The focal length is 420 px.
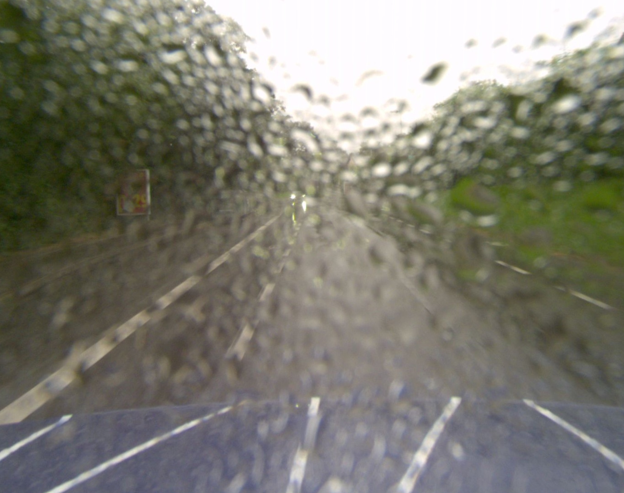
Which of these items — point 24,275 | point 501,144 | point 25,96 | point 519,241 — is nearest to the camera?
point 25,96

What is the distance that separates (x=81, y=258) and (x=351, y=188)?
54095 mm

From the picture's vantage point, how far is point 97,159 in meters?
13.3

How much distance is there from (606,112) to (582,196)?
2.15 meters

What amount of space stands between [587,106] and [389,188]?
3105 centimetres

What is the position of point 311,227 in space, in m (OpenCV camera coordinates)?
(0.01, -0.85, 16.90)

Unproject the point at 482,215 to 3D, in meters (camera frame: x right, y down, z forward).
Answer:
(5.51, -1.07, 13.26)

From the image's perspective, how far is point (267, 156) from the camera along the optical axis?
1942 inches

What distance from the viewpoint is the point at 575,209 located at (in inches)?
387

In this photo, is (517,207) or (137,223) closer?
(517,207)

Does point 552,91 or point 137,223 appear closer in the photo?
point 552,91

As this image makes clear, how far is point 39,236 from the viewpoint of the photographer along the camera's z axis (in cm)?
1140

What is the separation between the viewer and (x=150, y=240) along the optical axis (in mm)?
14027

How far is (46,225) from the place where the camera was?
1152 cm

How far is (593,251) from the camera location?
7375mm

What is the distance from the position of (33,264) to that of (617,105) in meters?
14.2

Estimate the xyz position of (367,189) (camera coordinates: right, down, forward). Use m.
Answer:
(7.33, -7.63, 53.29)

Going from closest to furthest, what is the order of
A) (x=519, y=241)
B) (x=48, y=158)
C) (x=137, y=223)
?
(x=519, y=241) → (x=48, y=158) → (x=137, y=223)

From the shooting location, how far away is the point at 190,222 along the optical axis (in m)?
20.6

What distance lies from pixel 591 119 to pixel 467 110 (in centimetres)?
812

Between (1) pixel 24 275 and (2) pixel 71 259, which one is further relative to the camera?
(2) pixel 71 259

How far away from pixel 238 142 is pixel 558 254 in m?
17.6

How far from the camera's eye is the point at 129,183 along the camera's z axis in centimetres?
1679
